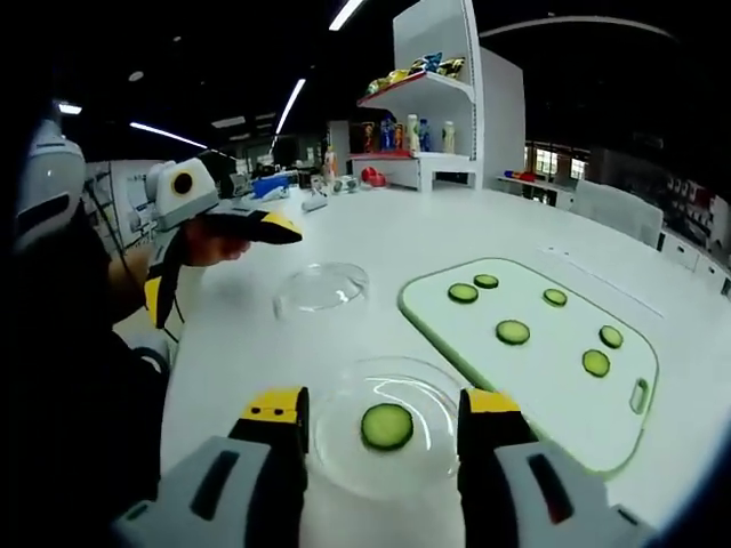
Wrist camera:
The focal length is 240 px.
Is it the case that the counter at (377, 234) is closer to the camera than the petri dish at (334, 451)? no
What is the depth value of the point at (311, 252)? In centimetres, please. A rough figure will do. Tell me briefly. The depth of the point at (311, 252) is 39 centimetres.
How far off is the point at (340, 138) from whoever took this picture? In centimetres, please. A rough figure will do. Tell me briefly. From the viewpoint of this photo, the point at (340, 138) is 540 centimetres away.
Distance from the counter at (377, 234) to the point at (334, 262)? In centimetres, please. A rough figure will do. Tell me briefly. Taking depth into account, the point at (334, 262) and the counter at (377, 234) are 13 centimetres apart.
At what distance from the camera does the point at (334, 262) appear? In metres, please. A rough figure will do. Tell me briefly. Relative to the camera, the point at (334, 262) sits at a depth of 0.35 metres.
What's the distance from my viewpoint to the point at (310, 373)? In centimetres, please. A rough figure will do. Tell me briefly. The z-distance from the camera to the point at (310, 373) is 17 centimetres.
